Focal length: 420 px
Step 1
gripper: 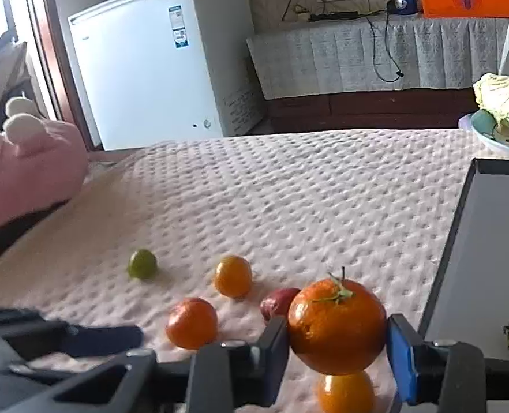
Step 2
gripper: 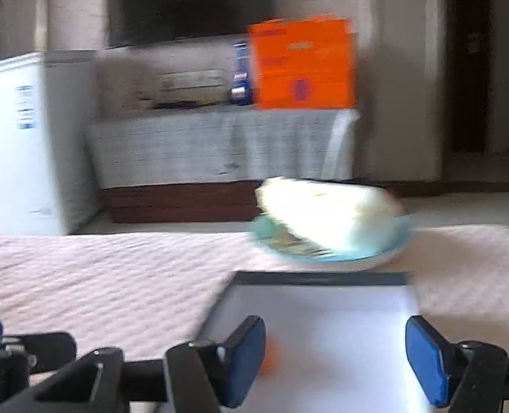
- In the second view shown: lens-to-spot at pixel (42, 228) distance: 1.91 m
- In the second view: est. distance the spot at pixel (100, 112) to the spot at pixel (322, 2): 1.32 m
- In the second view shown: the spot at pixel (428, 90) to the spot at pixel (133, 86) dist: 1.60 m
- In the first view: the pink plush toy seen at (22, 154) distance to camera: 0.56 m
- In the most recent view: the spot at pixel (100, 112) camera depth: 2.26 m
